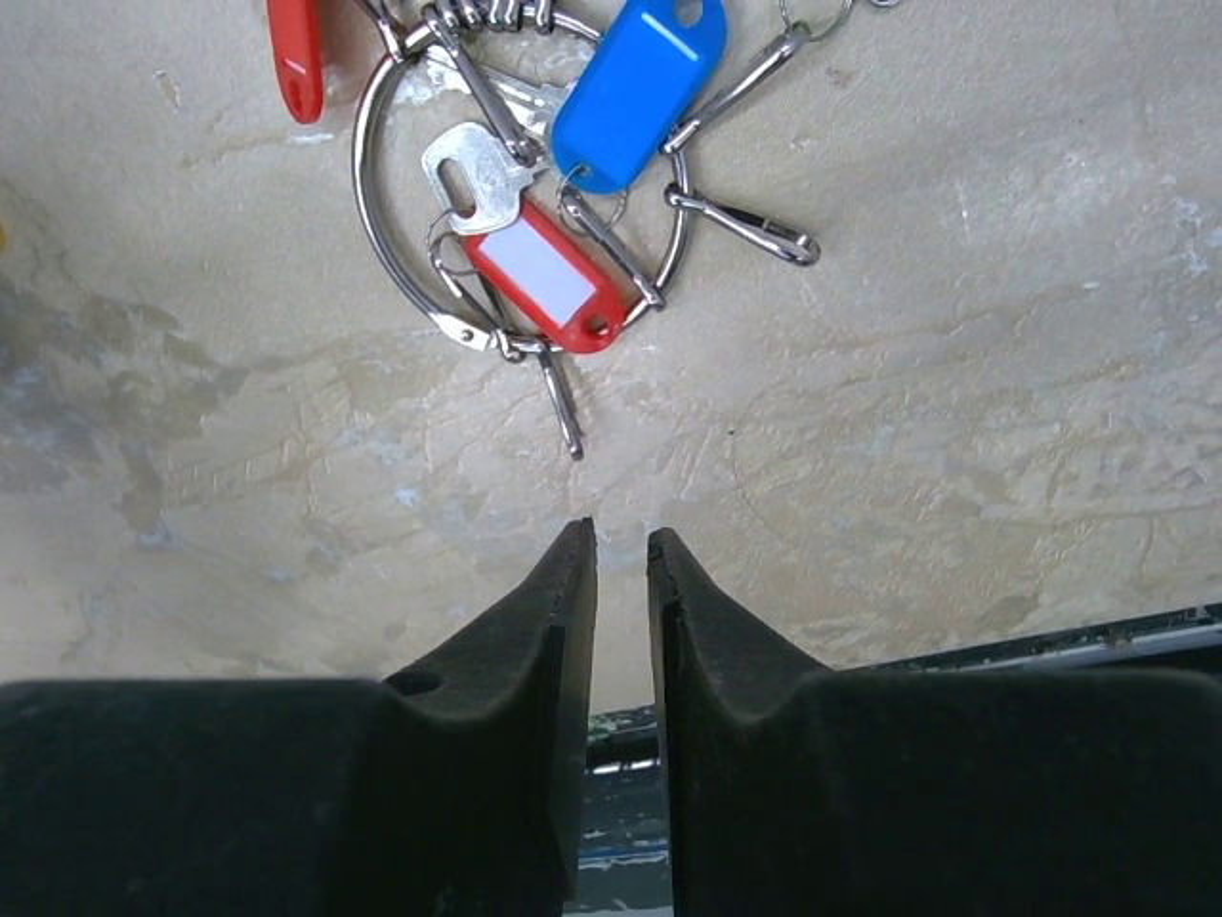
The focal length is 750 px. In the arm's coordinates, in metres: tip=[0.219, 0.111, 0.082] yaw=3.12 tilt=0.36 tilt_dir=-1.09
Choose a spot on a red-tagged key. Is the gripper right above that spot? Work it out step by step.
Red-tagged key: at (531, 262)
Going straight down, the gripper lands at: (668, 383)
Error right in the picture ≈ -0.035 m
Error up in the picture ≈ 0.035 m
Picture right, in the arm's axes = (cos(yaw), sin(yaw)) = (cos(3.12), sin(3.12)) = (-1.000, 0.022)
Picture up, in the arm's axes = (-sin(yaw), cos(yaw)) = (-0.022, -1.000)
Move = error right × picture right + error up × picture up = -0.035 × (-1.000, 0.022) + 0.035 × (-0.022, -1.000) = (0.034, -0.036) m
New position = tip + move = (0.219, 0.111) + (0.034, -0.036) = (0.253, 0.075) m
Length of the move = √(0.034² + (-0.036)²) = 0.050 m
Lined up (within 0.02 m)? 0.050 ≥ 0.02, so no
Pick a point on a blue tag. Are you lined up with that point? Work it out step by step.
Blue tag: at (655, 62)
Going straight down, the gripper lands at: (668, 383)
Error right in the picture ≈ -0.003 m
Error up in the picture ≈ 0.081 m
Picture right, in the arm's axes = (cos(yaw), sin(yaw)) = (cos(3.12), sin(3.12)) = (-1.000, 0.022)
Picture up, in the arm's axes = (-sin(yaw), cos(yaw)) = (-0.022, -1.000)
Move = error right × picture right + error up × picture up = -0.003 × (-1.000, 0.022) + 0.081 × (-0.022, -1.000) = (0.001, -0.081) m
New position = tip + move = (0.219, 0.111) + (0.001, -0.081) = (0.220, 0.030) m
Length of the move = √(0.001² + (-0.081)²) = 0.081 m
Lined up (within 0.02 m)? 0.081 ≥ 0.02, so no
